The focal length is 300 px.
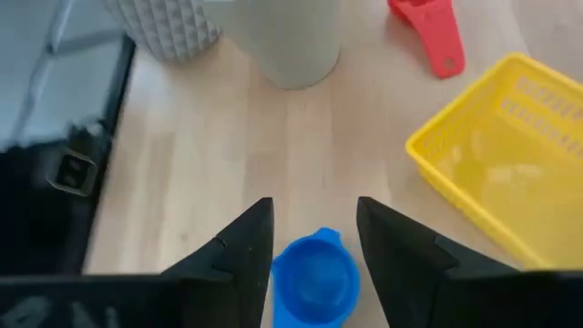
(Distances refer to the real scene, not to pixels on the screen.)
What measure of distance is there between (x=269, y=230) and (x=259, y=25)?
193 millimetres

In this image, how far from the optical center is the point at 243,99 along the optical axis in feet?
1.14

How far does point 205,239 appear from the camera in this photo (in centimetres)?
29.6

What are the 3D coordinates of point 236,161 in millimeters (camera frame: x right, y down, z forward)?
(-61, -1, 320)

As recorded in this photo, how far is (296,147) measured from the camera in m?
0.31

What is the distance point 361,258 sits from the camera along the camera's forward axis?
0.25 m

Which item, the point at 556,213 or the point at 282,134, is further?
the point at 282,134

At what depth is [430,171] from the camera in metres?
0.20

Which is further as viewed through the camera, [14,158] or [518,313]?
[14,158]

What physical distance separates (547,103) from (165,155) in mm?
366

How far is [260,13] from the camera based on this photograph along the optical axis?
221 mm

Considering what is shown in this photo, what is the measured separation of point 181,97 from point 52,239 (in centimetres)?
24.8

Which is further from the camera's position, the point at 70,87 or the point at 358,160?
the point at 70,87

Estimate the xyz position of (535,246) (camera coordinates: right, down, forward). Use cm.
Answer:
(18.1, 6.2, 21.9)

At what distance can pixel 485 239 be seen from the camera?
23.1 centimetres

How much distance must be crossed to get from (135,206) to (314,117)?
22.5 centimetres

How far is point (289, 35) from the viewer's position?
9.84 inches
